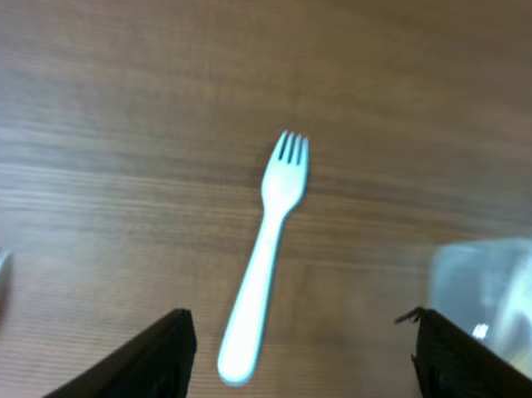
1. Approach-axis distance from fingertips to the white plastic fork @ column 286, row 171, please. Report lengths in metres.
0.146 metres.
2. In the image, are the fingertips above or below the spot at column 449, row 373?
In the image, the fingertips are above the spot at column 449, row 373.
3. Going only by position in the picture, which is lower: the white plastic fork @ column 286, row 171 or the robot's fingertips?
In the picture, the robot's fingertips appear lower than the white plastic fork @ column 286, row 171.
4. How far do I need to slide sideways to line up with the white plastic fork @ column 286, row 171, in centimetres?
Looks like 1.3 centimetres left.
